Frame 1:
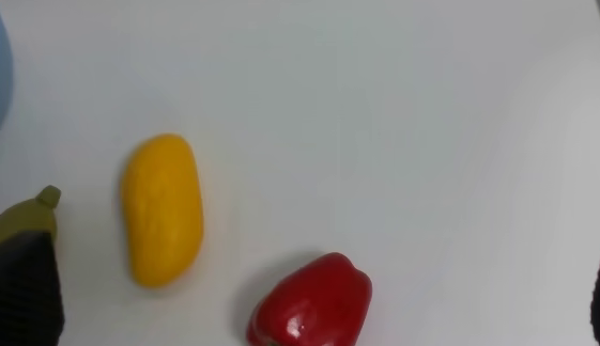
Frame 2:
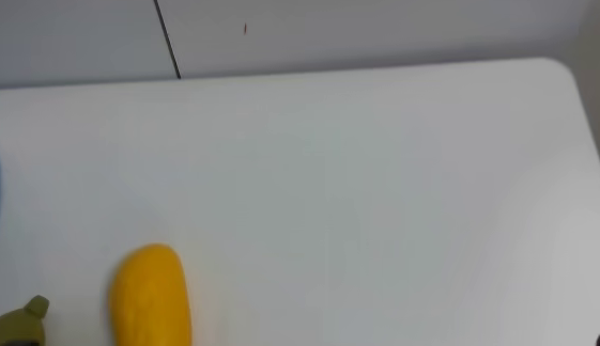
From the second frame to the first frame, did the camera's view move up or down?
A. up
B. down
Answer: B. down
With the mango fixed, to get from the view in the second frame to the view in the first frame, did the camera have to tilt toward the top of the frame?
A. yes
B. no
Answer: B. no
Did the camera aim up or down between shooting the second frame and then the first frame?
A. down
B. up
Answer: A. down
